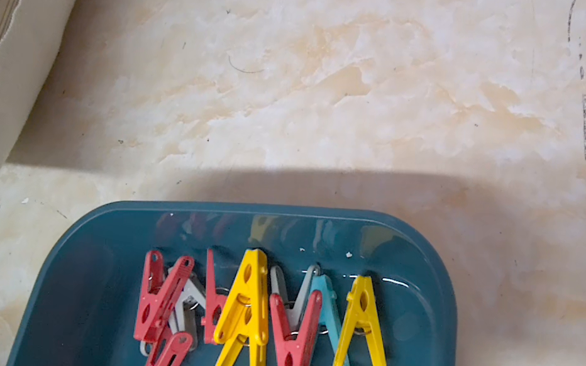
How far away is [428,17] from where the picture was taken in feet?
1.059

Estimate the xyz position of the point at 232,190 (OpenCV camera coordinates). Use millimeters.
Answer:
(-42, 7, 333)

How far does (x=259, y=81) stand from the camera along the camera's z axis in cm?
36.7

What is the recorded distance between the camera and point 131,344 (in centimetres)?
30.5

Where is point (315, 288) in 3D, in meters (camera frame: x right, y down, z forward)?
(0.014, 0.060, 0.254)

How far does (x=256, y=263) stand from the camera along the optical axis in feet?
0.871

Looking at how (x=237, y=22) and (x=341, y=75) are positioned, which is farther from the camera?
(x=237, y=22)

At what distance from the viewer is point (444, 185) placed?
26.2cm

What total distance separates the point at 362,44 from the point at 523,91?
0.126 m

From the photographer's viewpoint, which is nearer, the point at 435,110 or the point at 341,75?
the point at 435,110

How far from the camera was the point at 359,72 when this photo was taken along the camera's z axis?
1.078ft

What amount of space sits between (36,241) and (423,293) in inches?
12.98

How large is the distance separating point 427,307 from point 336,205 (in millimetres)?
93

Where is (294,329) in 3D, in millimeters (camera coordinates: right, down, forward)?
(2, 81, 245)

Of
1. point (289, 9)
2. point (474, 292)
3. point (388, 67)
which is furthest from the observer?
point (289, 9)

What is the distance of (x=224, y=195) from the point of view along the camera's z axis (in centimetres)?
33.4

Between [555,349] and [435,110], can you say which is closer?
[555,349]

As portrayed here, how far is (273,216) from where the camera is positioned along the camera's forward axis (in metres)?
0.230

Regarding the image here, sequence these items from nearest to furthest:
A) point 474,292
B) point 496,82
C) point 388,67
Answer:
point 474,292
point 496,82
point 388,67

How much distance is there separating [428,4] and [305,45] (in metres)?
0.100

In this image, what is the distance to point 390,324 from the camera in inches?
9.23

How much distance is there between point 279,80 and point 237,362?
0.669ft

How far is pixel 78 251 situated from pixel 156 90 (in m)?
0.169
